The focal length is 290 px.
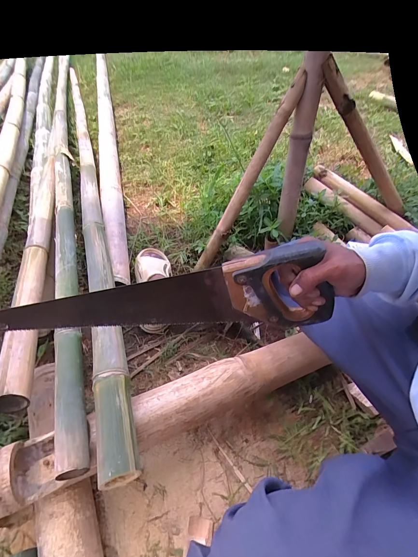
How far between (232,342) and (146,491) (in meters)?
0.361

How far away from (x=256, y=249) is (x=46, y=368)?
0.680 m

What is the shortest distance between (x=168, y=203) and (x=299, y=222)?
1.521 ft

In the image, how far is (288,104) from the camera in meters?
0.676

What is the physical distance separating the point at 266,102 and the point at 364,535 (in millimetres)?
1699

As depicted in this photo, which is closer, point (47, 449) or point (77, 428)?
point (77, 428)

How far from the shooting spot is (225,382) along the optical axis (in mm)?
548

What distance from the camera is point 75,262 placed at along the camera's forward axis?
0.722 m

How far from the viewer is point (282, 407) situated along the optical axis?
0.647 m

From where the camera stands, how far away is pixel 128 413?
1.454 feet

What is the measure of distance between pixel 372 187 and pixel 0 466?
1.157m

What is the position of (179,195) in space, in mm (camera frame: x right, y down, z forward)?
(-106, -302, 1052)

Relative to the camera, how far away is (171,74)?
59.59 inches

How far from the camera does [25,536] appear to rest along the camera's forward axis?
1.542ft

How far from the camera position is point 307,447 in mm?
592

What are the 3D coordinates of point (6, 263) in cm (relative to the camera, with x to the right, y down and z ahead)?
(-64.6, -4.7, 92.3)

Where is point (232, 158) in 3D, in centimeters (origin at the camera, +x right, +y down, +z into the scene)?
(9.4, -48.4, 116.1)

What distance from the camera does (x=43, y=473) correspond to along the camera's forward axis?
18.76 inches

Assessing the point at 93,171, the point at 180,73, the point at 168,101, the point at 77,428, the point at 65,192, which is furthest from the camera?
the point at 180,73

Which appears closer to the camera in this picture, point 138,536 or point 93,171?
point 138,536

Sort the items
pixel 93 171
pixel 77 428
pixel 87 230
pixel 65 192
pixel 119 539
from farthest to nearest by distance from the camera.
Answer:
pixel 93 171, pixel 65 192, pixel 87 230, pixel 119 539, pixel 77 428

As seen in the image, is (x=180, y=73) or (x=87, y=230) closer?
(x=87, y=230)

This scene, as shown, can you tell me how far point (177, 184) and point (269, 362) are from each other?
0.760 metres
